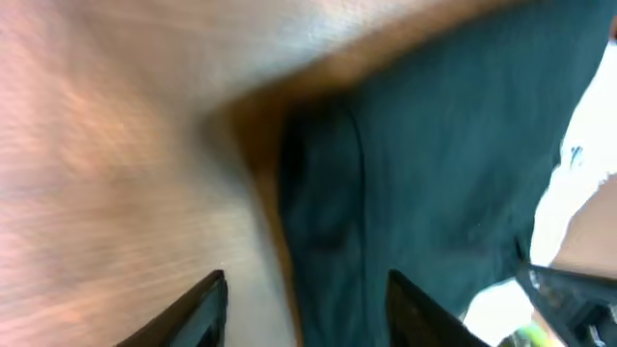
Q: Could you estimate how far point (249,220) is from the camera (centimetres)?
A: 13.4
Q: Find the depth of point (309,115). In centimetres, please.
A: 13.5
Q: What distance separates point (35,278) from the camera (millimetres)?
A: 90
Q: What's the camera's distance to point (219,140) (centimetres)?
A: 11.2
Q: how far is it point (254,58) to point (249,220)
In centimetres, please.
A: 6.5
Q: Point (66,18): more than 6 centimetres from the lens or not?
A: yes
